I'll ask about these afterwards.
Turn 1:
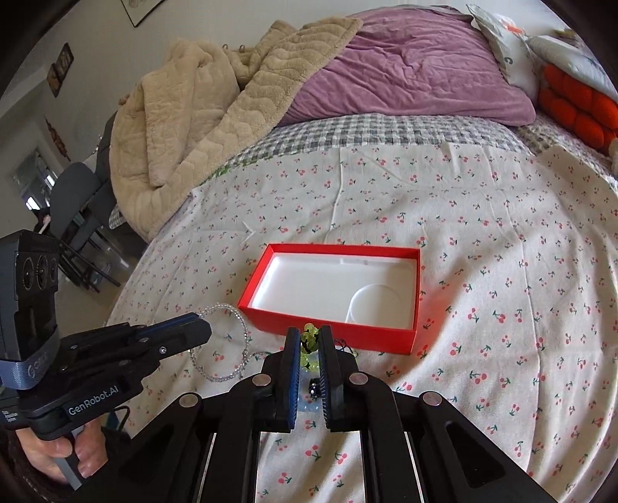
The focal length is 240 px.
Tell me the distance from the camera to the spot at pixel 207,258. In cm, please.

40.0

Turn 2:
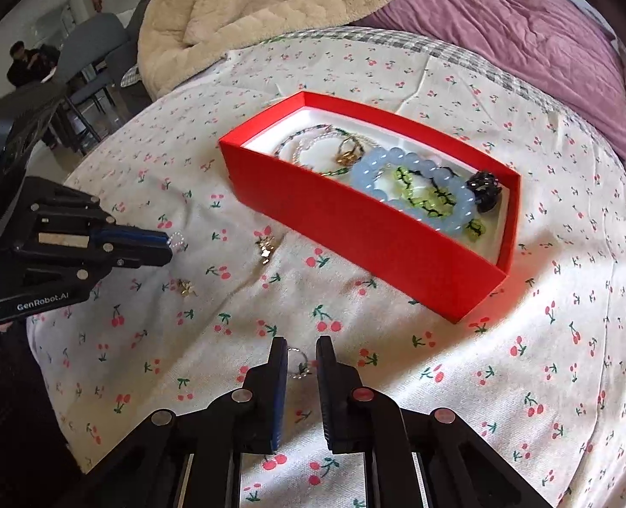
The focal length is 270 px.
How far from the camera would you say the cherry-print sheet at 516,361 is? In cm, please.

11.7

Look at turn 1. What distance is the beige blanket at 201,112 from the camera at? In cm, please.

70.4

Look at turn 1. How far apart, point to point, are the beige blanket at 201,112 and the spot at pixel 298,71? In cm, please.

39.1

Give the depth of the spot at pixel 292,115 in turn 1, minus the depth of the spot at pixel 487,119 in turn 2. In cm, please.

36.5

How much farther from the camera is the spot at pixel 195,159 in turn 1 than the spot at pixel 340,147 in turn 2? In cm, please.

43.8

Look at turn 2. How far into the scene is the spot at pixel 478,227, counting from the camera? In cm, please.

12.5

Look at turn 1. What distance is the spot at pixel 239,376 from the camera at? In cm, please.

24.4

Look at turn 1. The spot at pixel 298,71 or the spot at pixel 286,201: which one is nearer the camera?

spot at pixel 286,201

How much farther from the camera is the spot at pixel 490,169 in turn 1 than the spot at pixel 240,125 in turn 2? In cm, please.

15.5

